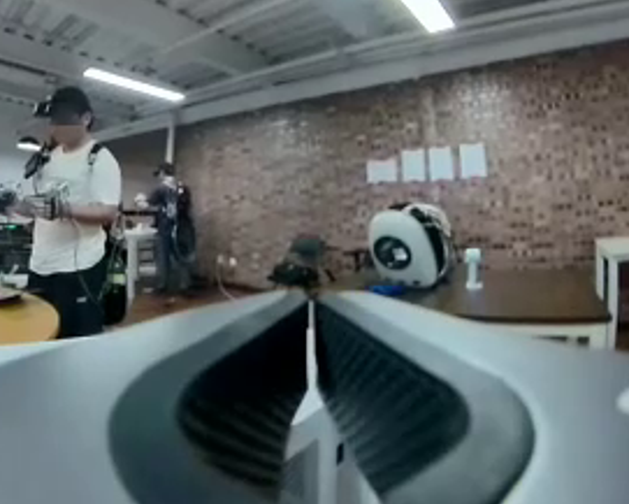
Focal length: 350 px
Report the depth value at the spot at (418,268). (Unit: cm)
It's roughly 155.0 centimetres from the lens.
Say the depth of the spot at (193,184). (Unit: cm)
Estimated at 466.5 centimetres.
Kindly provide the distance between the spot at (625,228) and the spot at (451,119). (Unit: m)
It comes to 1.729 metres.
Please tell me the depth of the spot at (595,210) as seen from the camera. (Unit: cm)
Roughly 244.5 centimetres from the viewpoint.
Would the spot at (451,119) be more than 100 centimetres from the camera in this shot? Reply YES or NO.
YES
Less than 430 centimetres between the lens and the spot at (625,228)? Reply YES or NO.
YES
